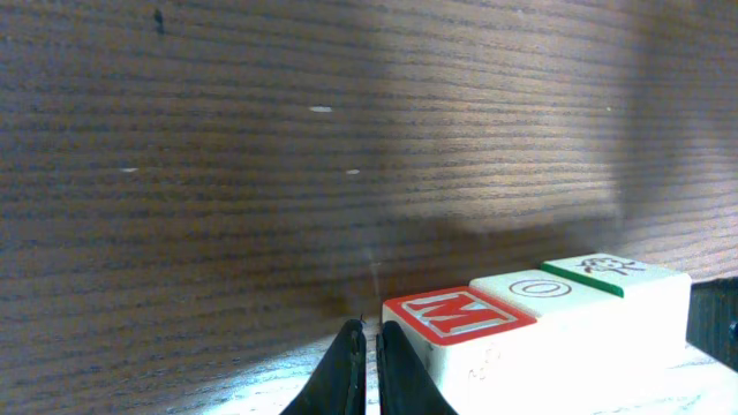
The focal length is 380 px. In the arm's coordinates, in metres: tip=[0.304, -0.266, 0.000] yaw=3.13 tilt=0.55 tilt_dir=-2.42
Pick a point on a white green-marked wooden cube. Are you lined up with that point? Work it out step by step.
White green-marked wooden cube: at (652, 287)
Spot straight below the gripper: (353, 325)
Offset right in the picture: about 0.078 m
Offset up in the picture: about 0.011 m
Picture right, in the arm's axes = (cos(yaw), sin(yaw)) = (cos(3.13), sin(3.13)) = (-1.000, 0.012)
Picture up, in the arm's axes = (-sin(yaw), cos(yaw)) = (-0.012, -1.000)
Move = offset right * picture right + offset up * picture up = 0.078 * (-1.000, 0.012) + 0.011 * (-0.012, -1.000) = (-0.078, -0.010) m
New position = tip + move = (0.304, -0.266) + (-0.078, -0.010) = (0.226, -0.276) m
Length of the move = sqrt((-0.078)^2 + (-0.010)^2) = 0.079 m
Lined up (within 0.02 m)? 0.079 >= 0.02, so no
